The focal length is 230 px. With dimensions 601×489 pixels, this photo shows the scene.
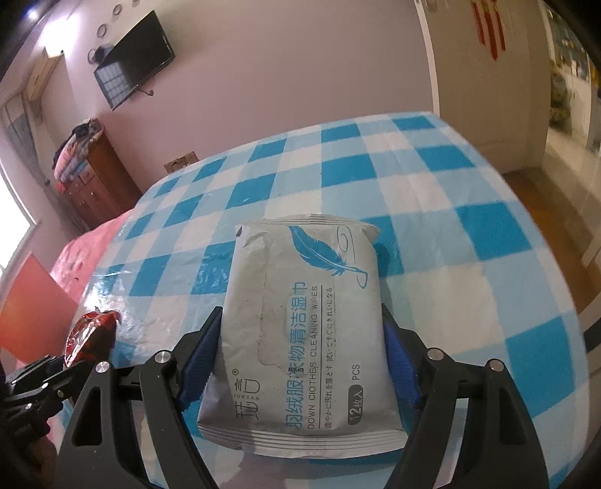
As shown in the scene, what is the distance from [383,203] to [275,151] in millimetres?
204

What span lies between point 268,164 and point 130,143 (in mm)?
1867

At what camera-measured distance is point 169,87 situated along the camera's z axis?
1.03 meters

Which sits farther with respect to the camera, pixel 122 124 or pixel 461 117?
pixel 122 124

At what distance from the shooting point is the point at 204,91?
1.07 meters

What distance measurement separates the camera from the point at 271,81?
3.338 feet

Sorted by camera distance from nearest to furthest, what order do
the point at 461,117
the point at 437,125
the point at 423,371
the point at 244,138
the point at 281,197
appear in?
the point at 423,371, the point at 281,197, the point at 437,125, the point at 461,117, the point at 244,138

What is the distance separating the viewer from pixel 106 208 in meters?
1.51

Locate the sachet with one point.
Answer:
(90, 335)

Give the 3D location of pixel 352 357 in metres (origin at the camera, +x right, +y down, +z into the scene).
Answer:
(0.021, 0.046, 0.090)

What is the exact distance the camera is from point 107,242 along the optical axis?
603 mm

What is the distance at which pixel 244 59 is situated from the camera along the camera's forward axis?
0.91 metres

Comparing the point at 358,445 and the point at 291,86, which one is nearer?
the point at 358,445

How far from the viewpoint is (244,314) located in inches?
4.01

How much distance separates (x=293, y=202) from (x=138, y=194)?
2.17 metres

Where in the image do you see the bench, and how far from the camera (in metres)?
(470, 196), 0.159 metres

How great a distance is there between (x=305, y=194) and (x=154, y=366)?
195 millimetres

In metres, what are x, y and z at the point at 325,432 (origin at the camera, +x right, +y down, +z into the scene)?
(0.009, 0.074, 0.072)

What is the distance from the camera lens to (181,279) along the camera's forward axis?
19.6 centimetres
